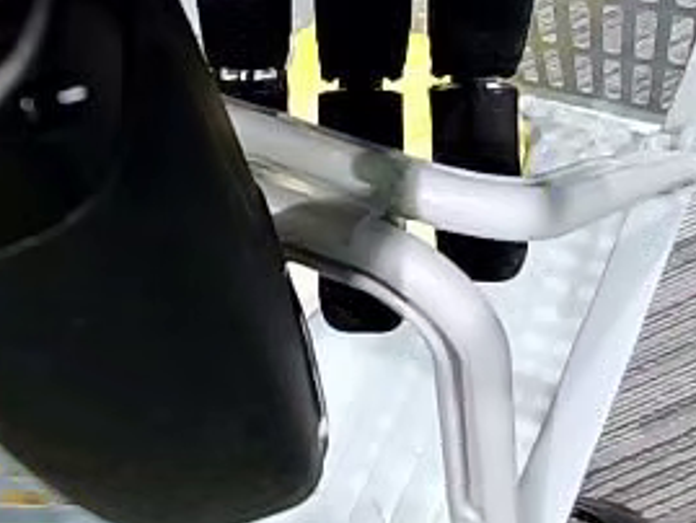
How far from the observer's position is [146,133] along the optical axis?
58 millimetres

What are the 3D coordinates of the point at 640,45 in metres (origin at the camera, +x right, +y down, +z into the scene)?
(0.114, -0.085, 0.307)

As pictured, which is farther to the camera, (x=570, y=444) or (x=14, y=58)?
(x=570, y=444)

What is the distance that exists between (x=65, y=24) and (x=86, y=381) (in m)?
0.034

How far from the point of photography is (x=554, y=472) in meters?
0.211

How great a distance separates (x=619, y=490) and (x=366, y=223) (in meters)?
0.550

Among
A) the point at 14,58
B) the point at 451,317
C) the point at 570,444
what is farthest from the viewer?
the point at 570,444

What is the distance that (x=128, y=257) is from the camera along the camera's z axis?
0.204 ft

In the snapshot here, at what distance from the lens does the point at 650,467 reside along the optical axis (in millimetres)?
586

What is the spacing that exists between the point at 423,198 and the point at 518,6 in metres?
0.040

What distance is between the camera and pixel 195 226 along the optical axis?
65mm

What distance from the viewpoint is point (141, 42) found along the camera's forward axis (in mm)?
57

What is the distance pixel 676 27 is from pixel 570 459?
163 millimetres

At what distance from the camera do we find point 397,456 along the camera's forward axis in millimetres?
376

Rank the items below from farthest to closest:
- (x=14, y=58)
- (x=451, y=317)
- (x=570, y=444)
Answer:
(x=570, y=444), (x=451, y=317), (x=14, y=58)

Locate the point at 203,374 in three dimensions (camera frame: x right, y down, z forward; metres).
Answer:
(-0.014, 0.011, 0.076)

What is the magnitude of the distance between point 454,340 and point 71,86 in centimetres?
6.5

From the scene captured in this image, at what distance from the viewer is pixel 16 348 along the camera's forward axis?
6.6 cm

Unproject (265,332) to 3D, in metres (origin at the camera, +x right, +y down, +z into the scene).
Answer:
(-0.008, 0.007, 0.079)

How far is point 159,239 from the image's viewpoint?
63 millimetres

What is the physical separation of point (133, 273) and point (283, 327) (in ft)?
0.072
